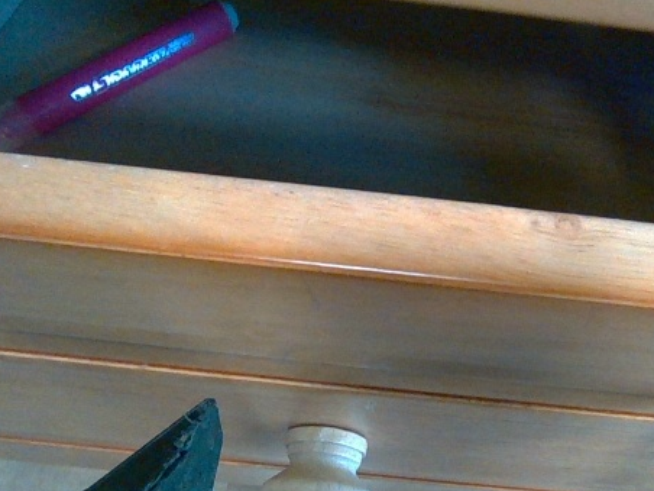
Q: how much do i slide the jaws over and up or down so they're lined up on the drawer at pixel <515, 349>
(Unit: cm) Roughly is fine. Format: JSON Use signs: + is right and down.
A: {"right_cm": 1, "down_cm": -2}
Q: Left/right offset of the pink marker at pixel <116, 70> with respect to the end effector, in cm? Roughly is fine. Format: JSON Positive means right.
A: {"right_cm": -12}
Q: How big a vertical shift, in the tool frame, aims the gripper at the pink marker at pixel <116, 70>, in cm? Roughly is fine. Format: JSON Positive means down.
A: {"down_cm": -3}
